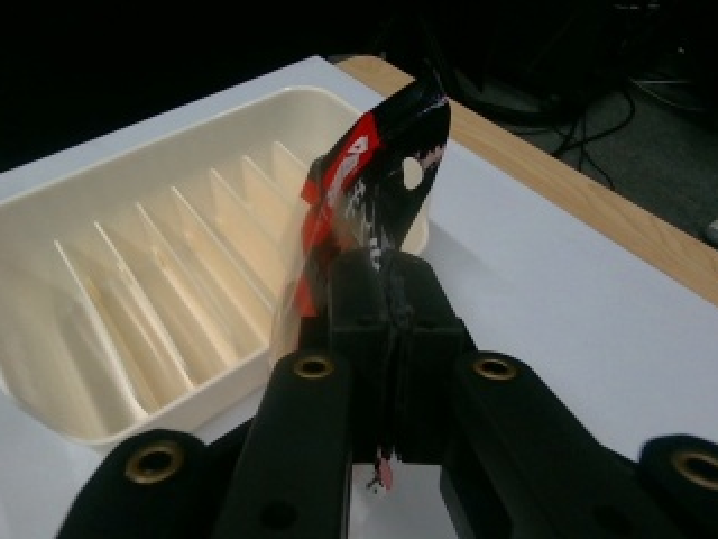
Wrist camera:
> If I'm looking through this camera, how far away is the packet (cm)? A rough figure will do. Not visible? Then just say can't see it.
The camera is 11 cm from the packet.
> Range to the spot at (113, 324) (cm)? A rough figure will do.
It's about 31 cm away.
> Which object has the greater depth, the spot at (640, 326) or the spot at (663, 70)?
Farther: the spot at (663, 70)
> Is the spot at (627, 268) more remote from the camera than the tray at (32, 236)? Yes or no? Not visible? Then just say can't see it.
Yes.
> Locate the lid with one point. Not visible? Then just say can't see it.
can't see it
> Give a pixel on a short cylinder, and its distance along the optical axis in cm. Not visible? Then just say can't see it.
can't see it
